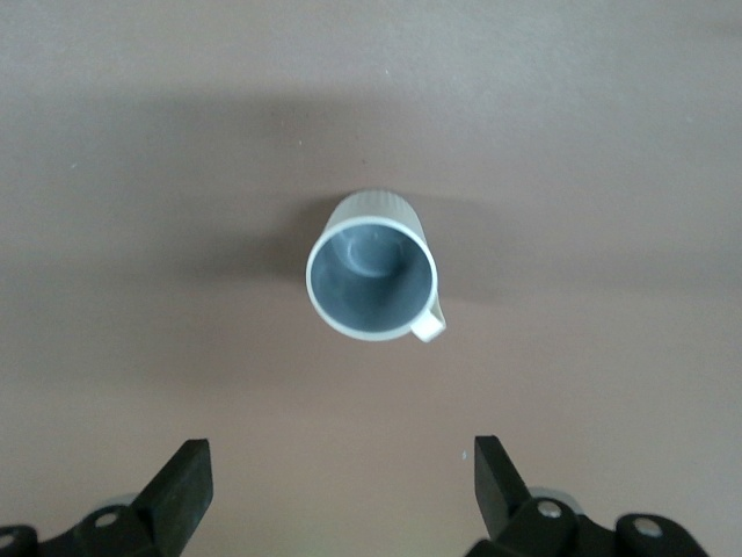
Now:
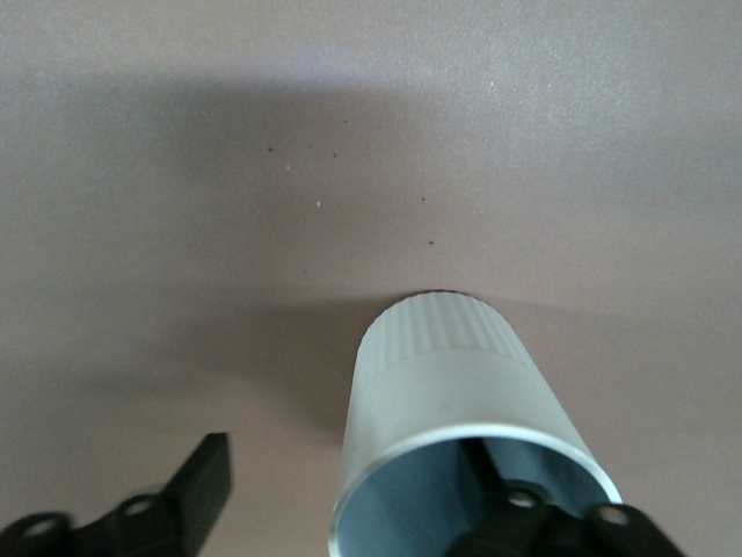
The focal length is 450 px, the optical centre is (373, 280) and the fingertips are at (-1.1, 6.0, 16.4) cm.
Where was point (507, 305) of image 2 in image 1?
[411, 196]
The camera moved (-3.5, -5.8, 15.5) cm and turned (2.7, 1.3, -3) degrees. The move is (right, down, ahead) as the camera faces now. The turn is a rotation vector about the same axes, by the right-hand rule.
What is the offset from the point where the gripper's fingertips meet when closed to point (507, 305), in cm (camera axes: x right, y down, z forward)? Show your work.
Match in image 1: (411, 196)
Lens distortion: small
Without the rotation = (411, 196) rotated by (-2.7, -1.3, 3) degrees = (404, 220)
Shift in x = 404 − 507 = -103 px
Pixels from centre = 404 − 373 = 31 px
Depth = (focal length × move right − pixels from centre × move ahead) ÷ shift = (450 × (-3.5) − 31 × 15.5) ÷ (-103) = (-1575 − 480.5) ÷ (-103) = -2055.5 ÷ (-103) = 20.0 cm
Right of the camera = (x − centre x) × depth ÷ focal length = (507 − 373) × 20.0 ÷ 450 = 6.0 cm
Down from the camera = (y − centre y) × depth ÷ focal length = (305 − 280) × 20.0 ÷ 450 = 1.1 cm
From the fingertips = (right, down, depth) − fingertips = (6.0, 1.1, 20.0) − (-1.1, 6.0, 16.4) = (7.1, -4.9, 3.6) cm
Between the fingers? no
